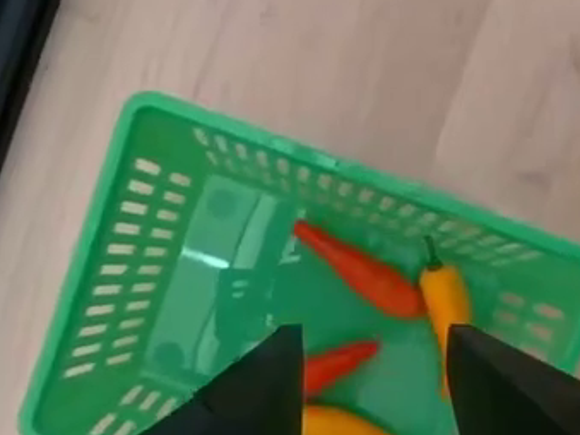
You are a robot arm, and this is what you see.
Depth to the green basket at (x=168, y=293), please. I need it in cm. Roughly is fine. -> 22
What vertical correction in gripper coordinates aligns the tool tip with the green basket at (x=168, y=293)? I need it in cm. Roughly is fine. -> 3 down
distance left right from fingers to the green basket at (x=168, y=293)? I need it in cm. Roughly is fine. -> 7 to the left
